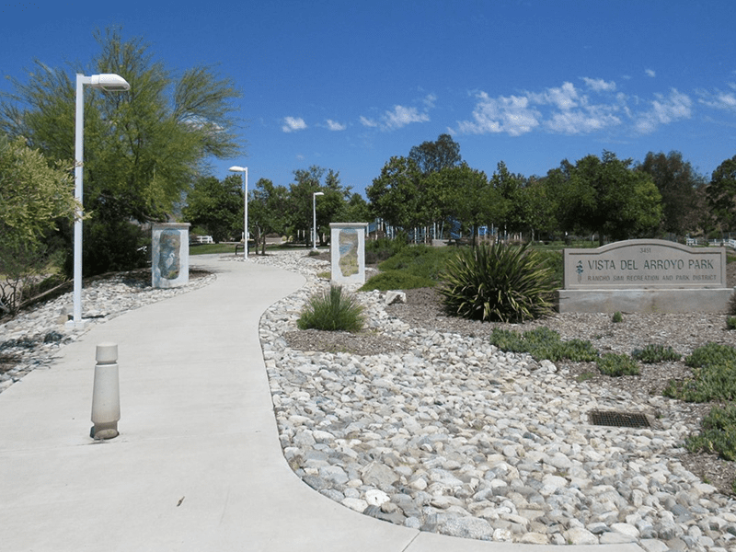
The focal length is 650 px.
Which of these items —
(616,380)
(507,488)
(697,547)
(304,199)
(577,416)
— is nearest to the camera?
(697,547)

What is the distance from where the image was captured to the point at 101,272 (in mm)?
23344

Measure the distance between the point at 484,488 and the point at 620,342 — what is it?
21.8ft

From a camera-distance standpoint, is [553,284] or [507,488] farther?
[553,284]

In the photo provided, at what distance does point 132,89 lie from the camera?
20.5 m

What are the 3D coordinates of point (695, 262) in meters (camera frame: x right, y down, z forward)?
(7.21, -0.29, 14.26)

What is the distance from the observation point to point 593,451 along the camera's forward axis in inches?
227

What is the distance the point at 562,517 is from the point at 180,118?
22.2m

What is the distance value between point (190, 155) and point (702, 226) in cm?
7086

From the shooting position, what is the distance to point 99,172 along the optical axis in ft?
64.7

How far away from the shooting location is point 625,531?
13.3ft

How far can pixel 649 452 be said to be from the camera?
5820 millimetres

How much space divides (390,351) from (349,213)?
46.4 metres

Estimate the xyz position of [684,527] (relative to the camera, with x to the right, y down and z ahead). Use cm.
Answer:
(204, 162, 419)

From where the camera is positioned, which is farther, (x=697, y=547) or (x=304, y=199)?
(x=304, y=199)

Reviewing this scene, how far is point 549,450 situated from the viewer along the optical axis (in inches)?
223

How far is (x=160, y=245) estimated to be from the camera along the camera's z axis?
19.6 metres

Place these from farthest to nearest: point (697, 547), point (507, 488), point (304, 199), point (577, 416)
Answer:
point (304, 199) → point (577, 416) → point (507, 488) → point (697, 547)

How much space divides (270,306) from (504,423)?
8.51 meters

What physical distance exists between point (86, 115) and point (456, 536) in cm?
1891

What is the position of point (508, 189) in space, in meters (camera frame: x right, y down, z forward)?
(12.46, -7.64, 57.62)

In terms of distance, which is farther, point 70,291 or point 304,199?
point 304,199

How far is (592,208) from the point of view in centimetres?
4738
